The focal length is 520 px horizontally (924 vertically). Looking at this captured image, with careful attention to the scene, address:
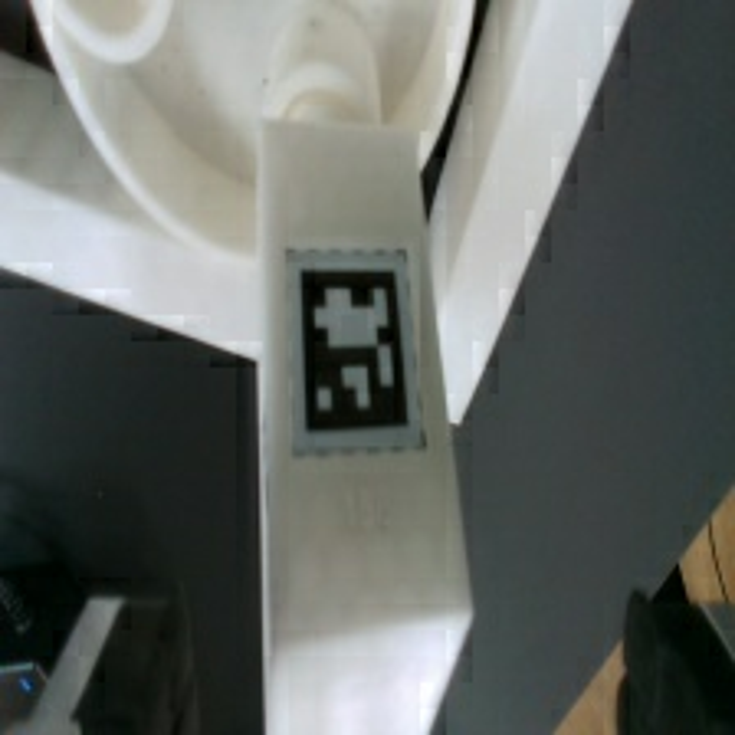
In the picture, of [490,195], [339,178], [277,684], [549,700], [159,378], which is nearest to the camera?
[277,684]

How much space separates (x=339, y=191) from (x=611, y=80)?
3.90 inches

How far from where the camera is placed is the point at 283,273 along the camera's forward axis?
0.105 meters

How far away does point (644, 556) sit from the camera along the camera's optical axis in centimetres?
27.3

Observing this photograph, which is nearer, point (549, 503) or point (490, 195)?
point (490, 195)

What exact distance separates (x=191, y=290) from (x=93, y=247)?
0.027 metres

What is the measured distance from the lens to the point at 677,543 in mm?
269

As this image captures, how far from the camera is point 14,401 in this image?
0.219m

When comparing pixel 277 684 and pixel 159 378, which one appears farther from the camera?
pixel 159 378

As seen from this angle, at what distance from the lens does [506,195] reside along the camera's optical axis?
0.142m

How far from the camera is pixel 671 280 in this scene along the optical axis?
0.196 metres

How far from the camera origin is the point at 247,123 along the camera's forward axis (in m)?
0.155

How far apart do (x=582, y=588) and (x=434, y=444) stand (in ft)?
0.723

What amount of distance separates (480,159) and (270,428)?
76 mm

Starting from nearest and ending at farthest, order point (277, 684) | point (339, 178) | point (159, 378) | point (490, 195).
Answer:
point (277, 684) < point (339, 178) < point (490, 195) < point (159, 378)

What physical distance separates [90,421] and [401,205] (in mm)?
172

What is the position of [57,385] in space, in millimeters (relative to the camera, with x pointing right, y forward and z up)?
(-130, 215, -6)

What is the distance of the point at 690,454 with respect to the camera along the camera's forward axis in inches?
9.42

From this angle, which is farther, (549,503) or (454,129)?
(549,503)

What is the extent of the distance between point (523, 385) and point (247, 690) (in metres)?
0.214

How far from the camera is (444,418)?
103 millimetres

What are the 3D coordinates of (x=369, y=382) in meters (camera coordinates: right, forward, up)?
(-0.001, 0.102, -0.002)

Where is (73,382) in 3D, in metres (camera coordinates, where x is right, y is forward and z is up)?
(-0.123, 0.214, -0.005)
